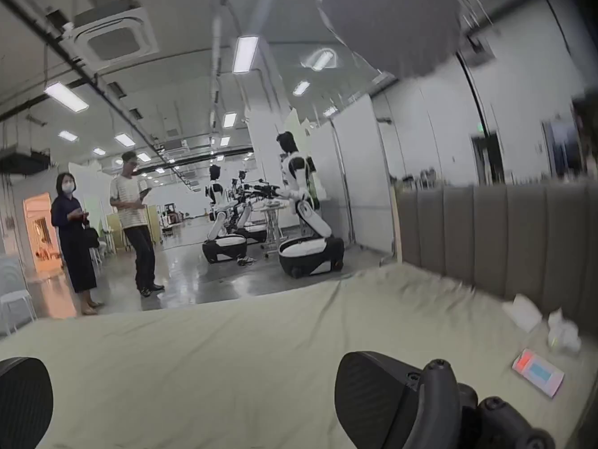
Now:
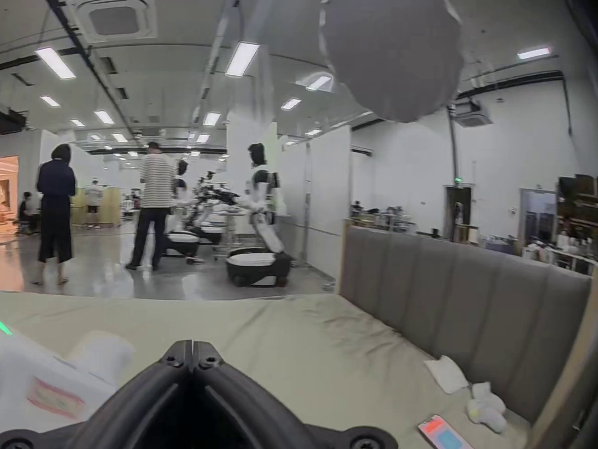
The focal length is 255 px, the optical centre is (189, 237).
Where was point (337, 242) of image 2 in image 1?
[385, 213]
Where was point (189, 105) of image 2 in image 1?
[204, 111]
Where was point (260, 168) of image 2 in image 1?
[293, 156]
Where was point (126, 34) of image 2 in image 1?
[128, 54]
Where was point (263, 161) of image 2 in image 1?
[294, 148]
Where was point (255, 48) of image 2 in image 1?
[254, 40]
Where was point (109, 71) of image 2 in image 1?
[119, 95]
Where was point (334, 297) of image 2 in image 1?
[399, 265]
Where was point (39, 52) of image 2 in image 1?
[47, 90]
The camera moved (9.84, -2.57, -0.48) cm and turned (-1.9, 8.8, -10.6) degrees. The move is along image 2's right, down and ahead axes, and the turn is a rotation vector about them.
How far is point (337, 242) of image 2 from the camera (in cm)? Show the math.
In image 1: (385, 213)
Lens distortion: too large to triangulate
Estimated depth: about 263.0 cm
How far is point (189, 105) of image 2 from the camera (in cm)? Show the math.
In image 1: (204, 111)
Lens distortion: too large to triangulate
Estimated depth: about 827.5 cm
